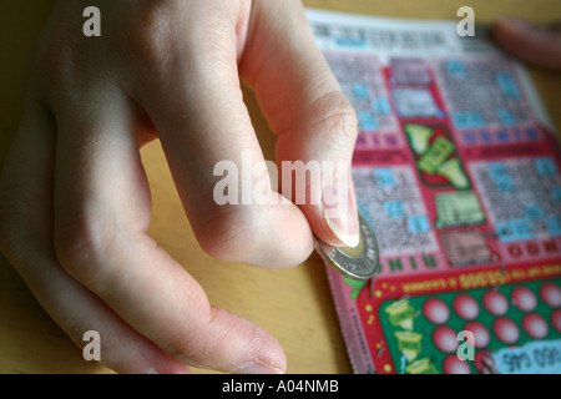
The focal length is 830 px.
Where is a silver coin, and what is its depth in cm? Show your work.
Pixel: (354, 256)
Edge pixels: (322, 257), (378, 252)
Size in the image = √((378 - 322)² + (257 - 252)²) = 56 px
True size ≈ 1.8 cm
Depth = focal length · true size / size in the image = 830 · 1.8 / 56 = 26.7 cm
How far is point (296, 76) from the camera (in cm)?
26.2
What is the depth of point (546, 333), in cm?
29.9
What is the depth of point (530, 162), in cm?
34.9
